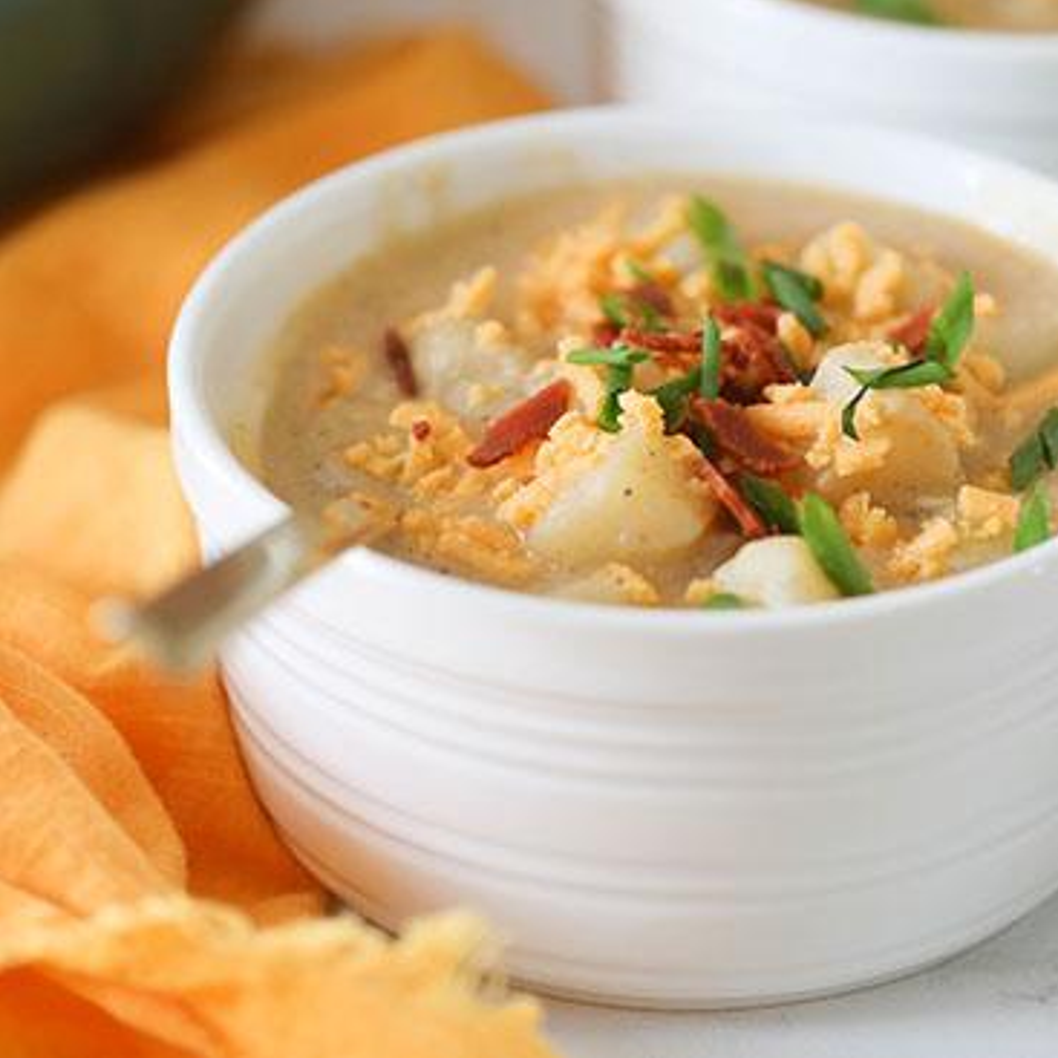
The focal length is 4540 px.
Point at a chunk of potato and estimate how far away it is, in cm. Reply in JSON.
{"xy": [627, 505], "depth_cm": 52.4}
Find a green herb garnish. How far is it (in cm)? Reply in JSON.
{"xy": [926, 361], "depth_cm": 54.8}
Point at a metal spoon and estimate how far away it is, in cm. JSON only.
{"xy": [226, 592], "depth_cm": 49.4}
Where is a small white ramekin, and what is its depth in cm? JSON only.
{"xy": [696, 716], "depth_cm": 50.0}
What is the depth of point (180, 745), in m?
0.55
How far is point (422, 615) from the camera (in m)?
0.50
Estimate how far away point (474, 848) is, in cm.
51.6
